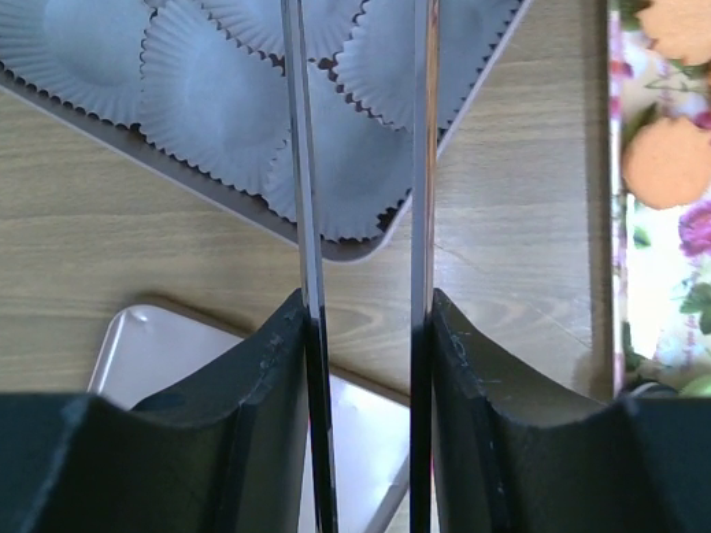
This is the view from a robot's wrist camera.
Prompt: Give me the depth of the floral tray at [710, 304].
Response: 10.5 inches

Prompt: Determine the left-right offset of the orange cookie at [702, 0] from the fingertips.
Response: Right 5.3 inches

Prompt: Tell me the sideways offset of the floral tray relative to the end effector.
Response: Right 6.7 inches

